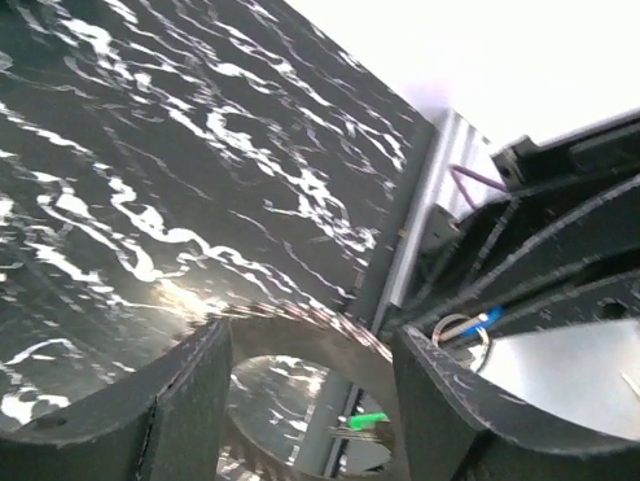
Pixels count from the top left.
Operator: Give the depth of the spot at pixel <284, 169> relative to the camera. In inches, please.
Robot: 21.1
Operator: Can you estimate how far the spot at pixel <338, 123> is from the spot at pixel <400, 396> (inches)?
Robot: 20.4
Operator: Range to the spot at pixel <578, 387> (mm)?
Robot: 634
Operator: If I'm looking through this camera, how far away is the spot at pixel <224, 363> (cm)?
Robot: 13.5
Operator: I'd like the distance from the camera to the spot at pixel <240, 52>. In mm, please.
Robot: 582
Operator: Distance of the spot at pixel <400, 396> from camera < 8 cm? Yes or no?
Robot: No.
